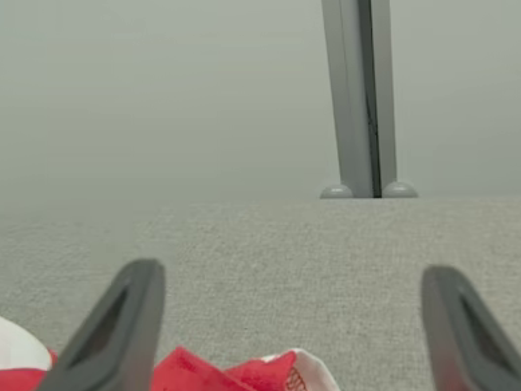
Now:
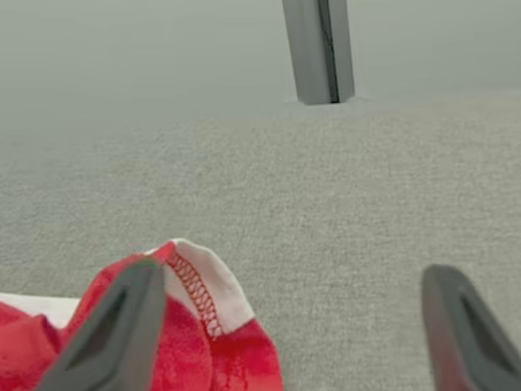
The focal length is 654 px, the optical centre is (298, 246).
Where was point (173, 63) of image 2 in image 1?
[222, 142]
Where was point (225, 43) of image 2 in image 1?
[274, 126]
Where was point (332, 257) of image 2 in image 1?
[390, 371]
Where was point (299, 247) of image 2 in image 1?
[356, 357]
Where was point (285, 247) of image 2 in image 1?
[343, 356]
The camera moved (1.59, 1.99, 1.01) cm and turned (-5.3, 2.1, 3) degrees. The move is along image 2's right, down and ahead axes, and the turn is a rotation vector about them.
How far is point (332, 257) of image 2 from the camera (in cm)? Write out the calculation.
Match in image 1: (390, 371)
Lens distortion: small
With the camera's turn undone = (390, 371) rotated by (5.3, -2.1, -3) degrees = (369, 305)
Shift in y = 305 - 257 = 48 px
Pixels from centre = 305 - 246 = 59 px
Depth = (focal length · move down - pixels from centre · move ahead) / shift = (654 · 1.99 - 59 · 1.01) / 48 = (1301.46 - 59.59) / 48 = 1241.87 / 48 = 25.9 cm
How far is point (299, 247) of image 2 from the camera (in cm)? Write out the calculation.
Match in image 1: (356, 357)
Lens distortion: small
With the camera's turn undone = (356, 357) rotated by (5.3, -2.1, -3) degrees = (335, 293)
Shift in y = 293 - 247 = 46 px
Pixels from centre = 293 - 246 = 47 px
Depth = (focal length · move down - pixels from centre · move ahead) / shift = (654 · 1.99 - 47 · 1.01) / 46 = (1301.46 - 47.47) / 46 = 1253.99 / 46 = 27.3 cm
